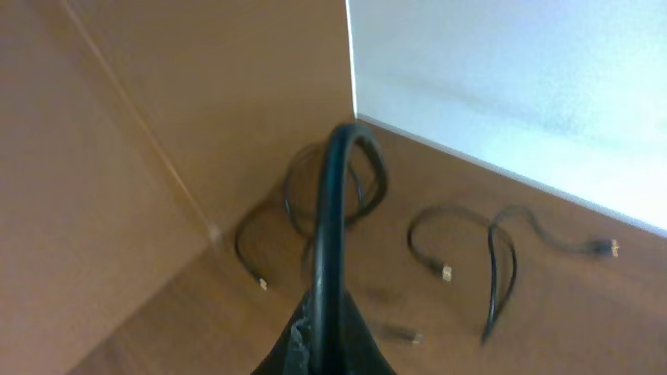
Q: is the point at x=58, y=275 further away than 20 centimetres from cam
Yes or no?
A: Yes
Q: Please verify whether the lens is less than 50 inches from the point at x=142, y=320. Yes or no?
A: Yes
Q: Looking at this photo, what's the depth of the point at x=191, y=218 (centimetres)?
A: It's about 54.1 centimetres away.
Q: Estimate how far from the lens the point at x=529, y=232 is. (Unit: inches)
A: 21.4 inches or so.
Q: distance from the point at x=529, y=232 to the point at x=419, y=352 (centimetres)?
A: Around 26.8 centimetres.
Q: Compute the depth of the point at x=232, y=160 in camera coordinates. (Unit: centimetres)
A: 56.1 centimetres from the camera.
